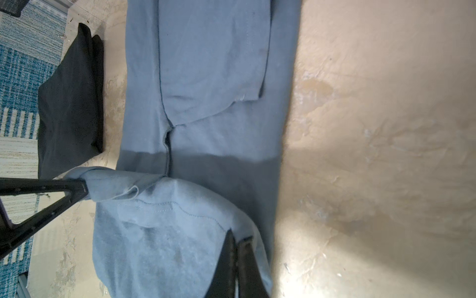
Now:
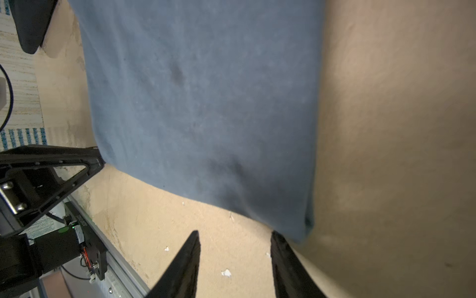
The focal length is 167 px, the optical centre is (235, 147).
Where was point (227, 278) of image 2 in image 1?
out of view
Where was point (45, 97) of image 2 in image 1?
hidden
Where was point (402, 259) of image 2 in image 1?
out of view
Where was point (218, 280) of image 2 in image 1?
out of view
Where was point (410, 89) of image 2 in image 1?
out of view
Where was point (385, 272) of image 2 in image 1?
out of view
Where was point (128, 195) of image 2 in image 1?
out of view
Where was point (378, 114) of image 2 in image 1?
out of view
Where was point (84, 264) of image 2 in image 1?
out of view
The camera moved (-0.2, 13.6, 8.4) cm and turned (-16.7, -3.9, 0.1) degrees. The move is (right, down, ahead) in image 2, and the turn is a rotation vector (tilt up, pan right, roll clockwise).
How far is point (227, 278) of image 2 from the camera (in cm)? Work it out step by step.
In image 1: out of view, so can't triangulate
Estimated depth ≈ 13.2 cm
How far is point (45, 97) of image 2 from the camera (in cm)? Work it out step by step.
In image 1: hidden, so can't triangulate
Estimated depth ≈ 37.8 cm
